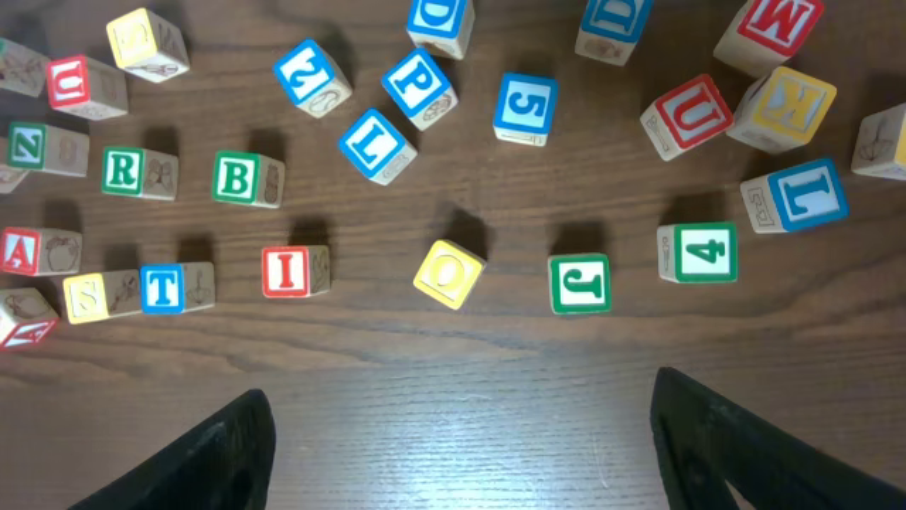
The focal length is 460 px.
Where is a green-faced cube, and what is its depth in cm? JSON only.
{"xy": [697, 245], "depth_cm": 23.3}
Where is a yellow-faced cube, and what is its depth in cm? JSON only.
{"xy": [450, 269], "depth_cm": 25.3}
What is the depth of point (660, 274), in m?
0.261
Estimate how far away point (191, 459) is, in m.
0.069
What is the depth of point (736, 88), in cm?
25.6
